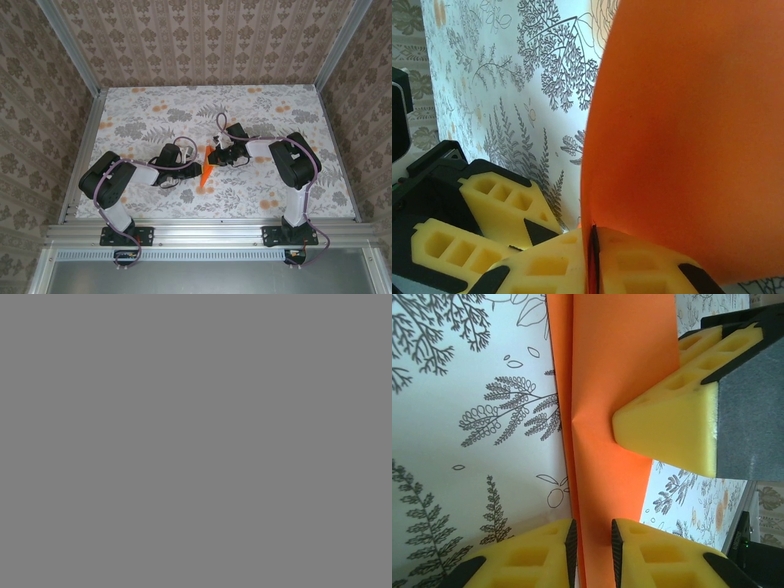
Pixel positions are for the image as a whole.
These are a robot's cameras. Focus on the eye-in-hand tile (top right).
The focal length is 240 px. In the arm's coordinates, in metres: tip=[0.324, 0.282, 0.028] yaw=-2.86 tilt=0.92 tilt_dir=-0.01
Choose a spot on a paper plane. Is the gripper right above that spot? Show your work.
Paper plane: at (686, 135)
Going straight down, the gripper lands at: (611, 228)
Error right in the picture ≈ 0.029 m
Error up in the picture ≈ 0.042 m
Picture right, in the arm's axes = (cos(yaw), sin(yaw)) = (cos(-2.86), sin(-2.86)) = (-0.961, -0.278)
Picture up, in the arm's axes = (-sin(yaw), cos(yaw)) = (0.278, -0.961)
Move = error right × picture right + error up × picture up = 0.029 × (-0.961, -0.278) + 0.042 × (0.278, -0.961) = (-0.016, -0.048) m
New position = tip + move = (0.324, 0.282) + (-0.016, -0.048) = (0.308, 0.234) m
Length of the move = √((-0.016)² + (-0.048)²) = 0.051 m
Lined up (within 0.02 m)? 0.051 ≥ 0.02, so no
